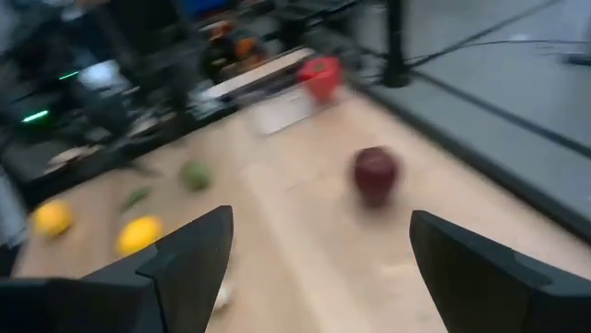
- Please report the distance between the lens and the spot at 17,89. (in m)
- It's 0.406 meters away.
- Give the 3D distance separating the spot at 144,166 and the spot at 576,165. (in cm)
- Close to 176.6 centimeters.
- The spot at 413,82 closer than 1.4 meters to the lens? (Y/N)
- N
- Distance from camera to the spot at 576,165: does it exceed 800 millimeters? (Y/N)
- Y
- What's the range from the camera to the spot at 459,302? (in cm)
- 8.0 centimeters, roughly.
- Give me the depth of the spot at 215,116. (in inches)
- Maybe 28.0 inches.
